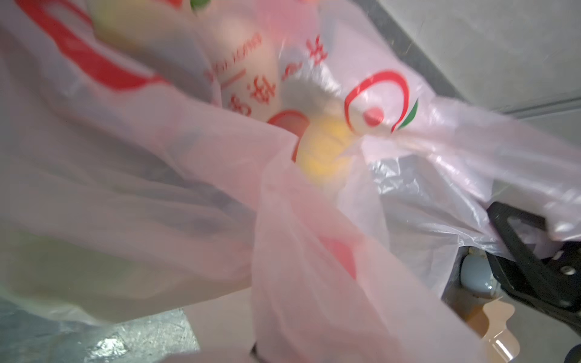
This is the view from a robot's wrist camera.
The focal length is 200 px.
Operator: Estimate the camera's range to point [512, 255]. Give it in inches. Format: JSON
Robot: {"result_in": 7.0}
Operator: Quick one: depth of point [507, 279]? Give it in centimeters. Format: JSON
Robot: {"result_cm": 19.9}
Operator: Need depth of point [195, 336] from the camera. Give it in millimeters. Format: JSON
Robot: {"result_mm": 184}
